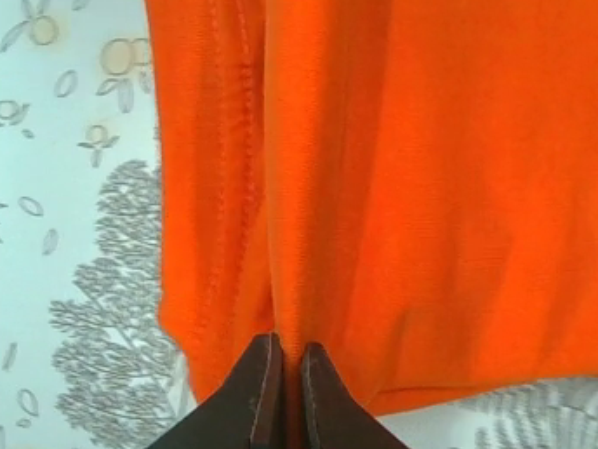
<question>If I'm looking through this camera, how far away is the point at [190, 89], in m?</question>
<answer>approx. 0.199 metres</answer>
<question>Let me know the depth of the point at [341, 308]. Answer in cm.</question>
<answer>approx. 17.3 centimetres</answer>
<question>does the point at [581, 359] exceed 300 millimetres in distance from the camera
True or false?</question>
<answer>false</answer>
